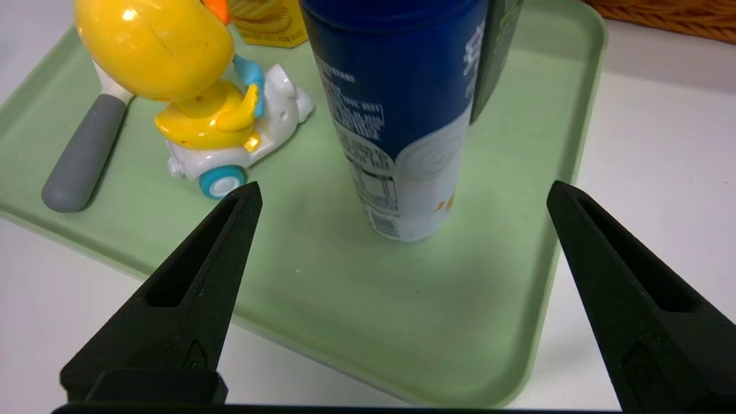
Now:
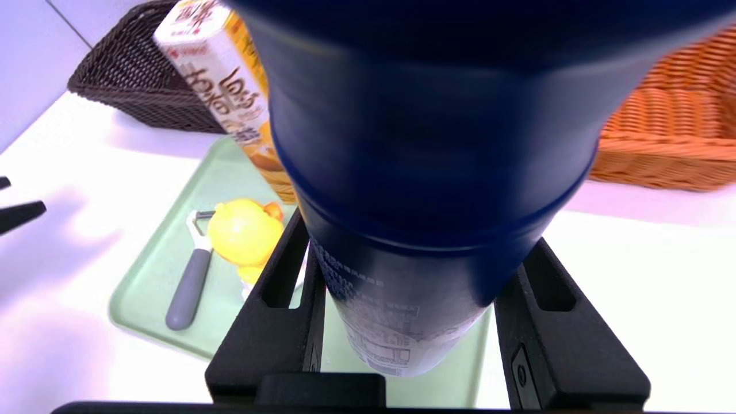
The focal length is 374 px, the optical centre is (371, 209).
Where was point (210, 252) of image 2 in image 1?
[126, 102]
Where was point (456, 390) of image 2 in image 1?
[501, 331]
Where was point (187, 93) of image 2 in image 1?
out of view
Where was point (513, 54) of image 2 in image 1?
moved
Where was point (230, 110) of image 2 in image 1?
out of view
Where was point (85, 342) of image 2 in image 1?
out of view
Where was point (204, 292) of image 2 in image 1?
[114, 161]
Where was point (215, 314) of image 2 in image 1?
[127, 194]
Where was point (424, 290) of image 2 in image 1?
on the gripper
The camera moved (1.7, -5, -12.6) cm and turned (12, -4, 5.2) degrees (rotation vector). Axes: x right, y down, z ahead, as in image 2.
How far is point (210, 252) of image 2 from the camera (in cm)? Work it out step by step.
In image 1: (126, 102)
Lens distortion: small
Corrected for the turn = (126, 102) rotated by (-12, 4, -5.2) degrees = (164, 205)
Shift in y = 205 - 252 = -47 px
Pixels from centre = 205 - 209 = -4 px
Depth = (focal length * move down - pixels from centre * move ahead) / shift = (374 * (-5) - (-4) * (-12.6)) / (-47) = (-1870 - 50.4) / (-47) = -1920.4 / (-47) = 40.9 cm
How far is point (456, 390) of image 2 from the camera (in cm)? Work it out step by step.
In image 1: (501, 331)
Lens distortion: small
Corrected for the turn = (501, 331) rotated by (-12, 4, -5.2) degrees = (561, 415)
Shift in x = 561 - 456 = 105 px
Pixels from centre = 561 - 371 = 190 px
Depth = (focal length * move right - pixels from centre * move ahead) / shift = (374 * 1.7 - 190 * (-12.6)) / 105 = (635.8 - (-2394)) / 105 = 3029.8 / 105 = 28.9 cm
